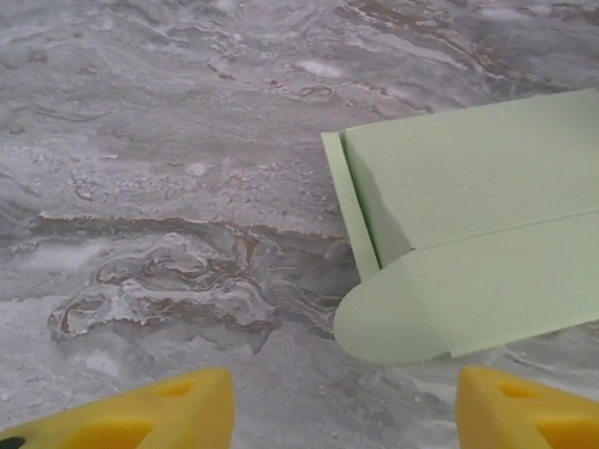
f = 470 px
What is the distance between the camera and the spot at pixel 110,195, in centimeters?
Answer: 27.2 centimeters
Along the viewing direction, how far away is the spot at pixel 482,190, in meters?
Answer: 0.172 meters
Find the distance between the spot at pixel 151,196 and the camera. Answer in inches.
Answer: 10.6 inches
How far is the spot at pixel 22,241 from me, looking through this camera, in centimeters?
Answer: 25.8 centimeters
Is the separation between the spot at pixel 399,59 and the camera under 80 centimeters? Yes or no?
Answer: Yes
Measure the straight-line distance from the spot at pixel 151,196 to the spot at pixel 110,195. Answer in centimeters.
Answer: 2.3 centimeters
